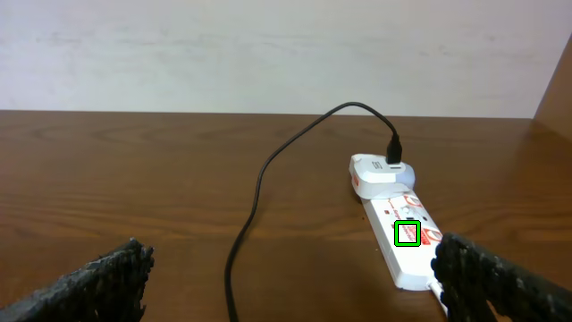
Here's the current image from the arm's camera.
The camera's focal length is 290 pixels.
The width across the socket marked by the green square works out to 6.5 centimeters.
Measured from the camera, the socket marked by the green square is 29.5 centimeters away.
